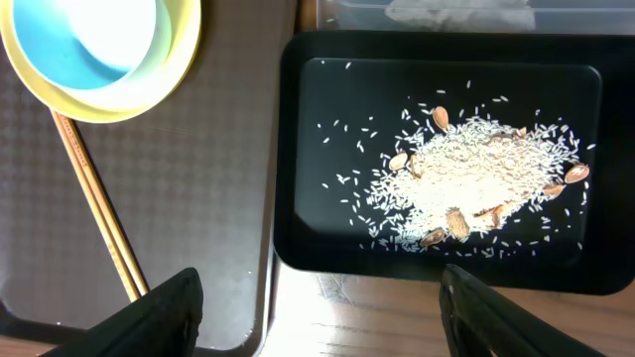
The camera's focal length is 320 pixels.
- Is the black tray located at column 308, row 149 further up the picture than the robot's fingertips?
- yes
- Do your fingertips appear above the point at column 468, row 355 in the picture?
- yes
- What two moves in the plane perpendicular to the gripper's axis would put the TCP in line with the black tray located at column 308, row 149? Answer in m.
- left 0.007m, then down 0.026m
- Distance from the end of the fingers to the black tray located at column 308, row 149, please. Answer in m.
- 0.201m
